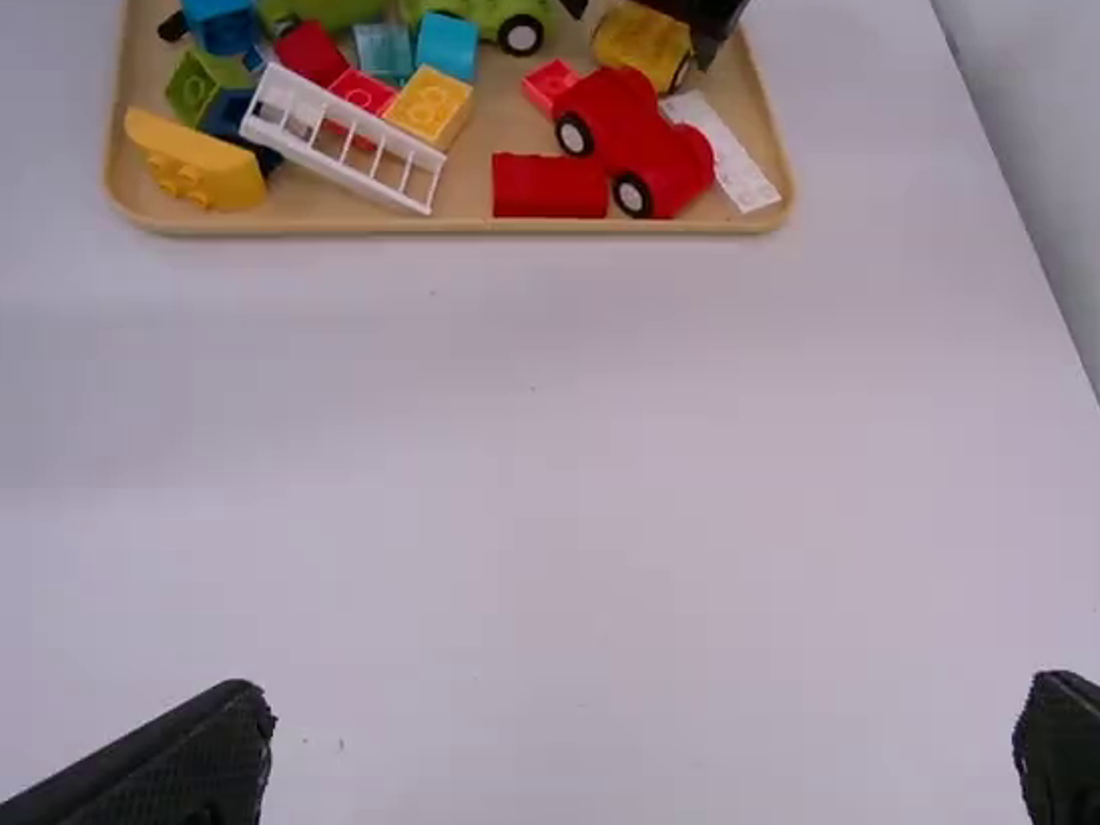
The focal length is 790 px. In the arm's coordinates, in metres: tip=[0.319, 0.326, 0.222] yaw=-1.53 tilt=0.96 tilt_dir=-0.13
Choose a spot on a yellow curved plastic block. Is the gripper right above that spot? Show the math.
Yellow curved plastic block: pixel (195, 165)
Going straight down, the gripper lands at: (507, 809)
Gap right in the image: about -0.174 m
Gap up in the image: about 0.276 m
Image right, in the arm's axes = (cos(yaw), sin(yaw)) = (cos(-1.53), sin(-1.53)) = (0.041, -0.999)
Image up, in the arm's axes = (-sin(yaw), cos(yaw)) = (0.999, 0.041)
Move = gap right * image right + gap up * image up = -0.174 * (0.041, -0.999) + 0.276 * (0.999, 0.041) = (0.269, 0.185) m
New position = tip + move = (0.319, 0.326) + (0.269, 0.185) = (0.588, 0.511) m
Length of the move = sqrt(0.269^2 + 0.185^2) = 0.326 m
Lined up (within 0.02 m)? 0.326 >= 0.02, so no
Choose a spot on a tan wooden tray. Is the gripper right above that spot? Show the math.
Tan wooden tray: pixel (464, 227)
Going straight down, the gripper lands at: (507, 809)
Gap right in the image: about -0.046 m
Gap up in the image: about 0.283 m
Image right, in the arm's axes = (cos(yaw), sin(yaw)) = (cos(-1.53), sin(-1.53)) = (0.041, -0.999)
Image up, in the arm's axes = (-sin(yaw), cos(yaw)) = (0.999, 0.041)
Move = gap right * image right + gap up * image up = -0.046 * (0.041, -0.999) + 0.283 * (0.999, 0.041) = (0.281, 0.058) m
New position = tip + move = (0.319, 0.326) + (0.281, 0.058) = (0.600, 0.384) m
Length of the move = sqrt(0.281^2 + 0.058^2) = 0.287 m
Lined up (within 0.02 m)? 0.287 >= 0.02, so no
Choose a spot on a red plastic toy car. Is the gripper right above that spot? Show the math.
Red plastic toy car: pixel (637, 143)
Going straight down, the gripper lands at: (507, 809)
Gap right in the image: about 0.044 m
Gap up in the image: about 0.341 m
Image right, in the arm's axes = (cos(yaw), sin(yaw)) = (cos(-1.53), sin(-1.53)) = (0.041, -0.999)
Image up, in the arm's axes = (-sin(yaw), cos(yaw)) = (0.999, 0.041)
Move = gap right * image right + gap up * image up = 0.044 * (0.041, -0.999) + 0.341 * (0.999, 0.041) = (0.342, -0.030) m
New position = tip + move = (0.319, 0.326) + (0.342, -0.030) = (0.661, 0.296) m
Length of the move = sqrt(0.342^2 + (-0.030)^2) = 0.343 m
Lined up (within 0.02 m)? 0.343 >= 0.02, so no
